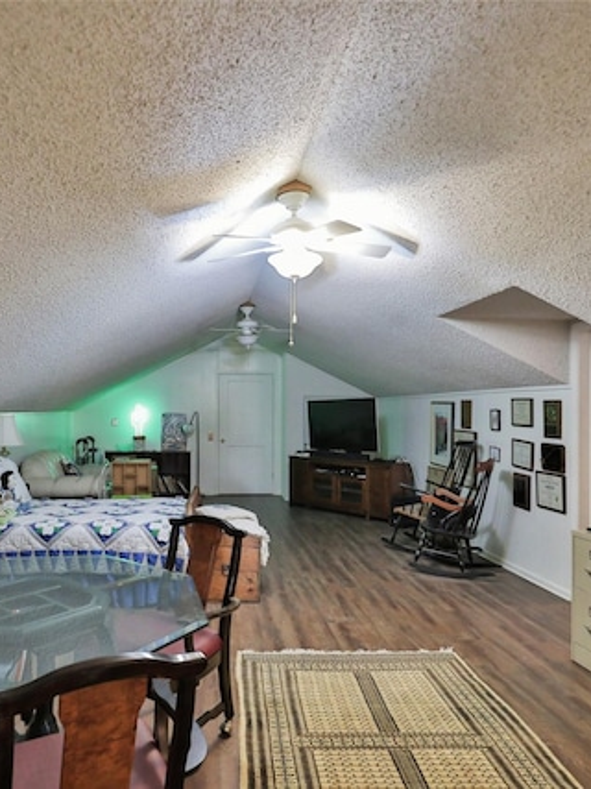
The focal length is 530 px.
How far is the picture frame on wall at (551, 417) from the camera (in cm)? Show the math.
Endpoints: (552, 400), (552, 438)
Physical size ≈ 31.2 cm
Size in the image = 438 − 400 = 38 px
Distance from the camera = focal length × physical size ÷ size in the image = 530 × 31.2 ÷ 38 = 435.2 cm
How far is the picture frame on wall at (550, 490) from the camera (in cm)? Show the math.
Endpoints: (550, 472), (550, 511)
Physical size ≈ 31.3 cm
Size in the image = 511 − 472 = 39 px
Distance from the camera = focal length × physical size ÷ size in the image = 530 × 31.3 ÷ 39 = 425.4 cm
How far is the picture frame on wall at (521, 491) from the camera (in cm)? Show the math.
Endpoints: (521, 473), (521, 509)
Physical size ≈ 31.7 cm
Size in the image = 509 − 473 = 36 px
Distance from the camera = focal length × physical size ÷ size in the image = 530 × 31.7 ÷ 36 = 466.7 cm
